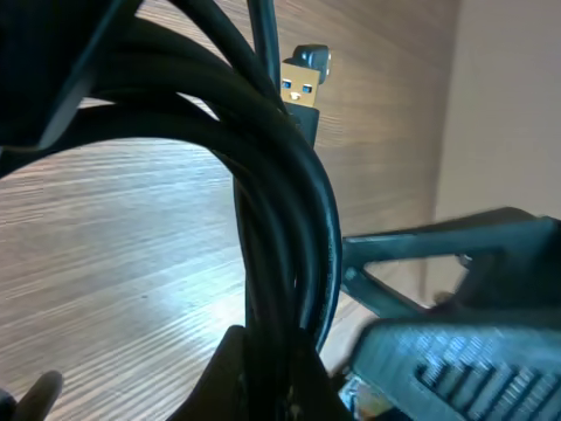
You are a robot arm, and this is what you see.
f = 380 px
(1) Between point [76, 204] and point [336, 270], how far is it (cm)? No need to be exact.
Solution: 18
(2) Depth estimate for point [426, 363], please. (Unit: cm) No need to be exact.
Solution: 9
(3) What's the depth of point [76, 204] in this frame (cm)? No need to be exact.
Solution: 22
(4) How much distance separates the camera from point [18, 97] (cm)? No need to be exact.
Solution: 6
